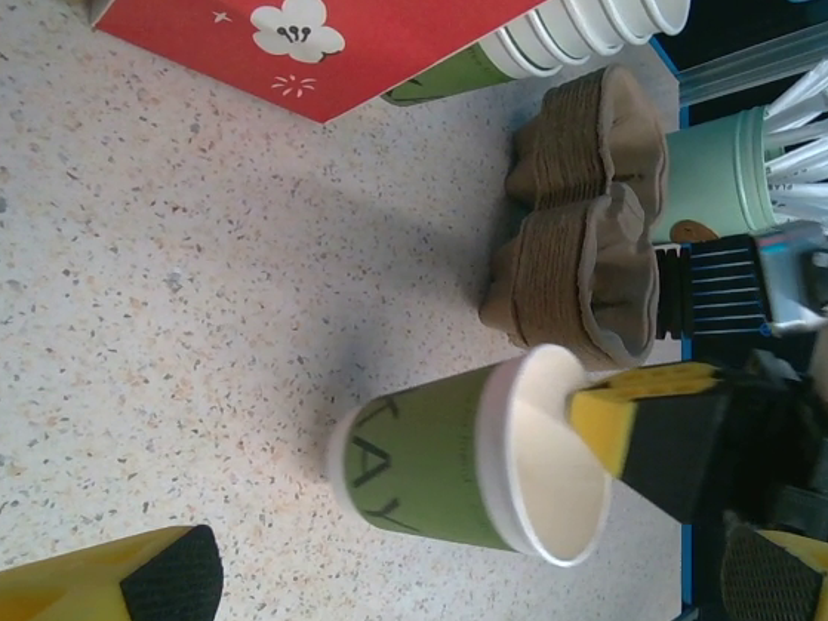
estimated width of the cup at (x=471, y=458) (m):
0.070
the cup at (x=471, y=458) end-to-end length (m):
0.109
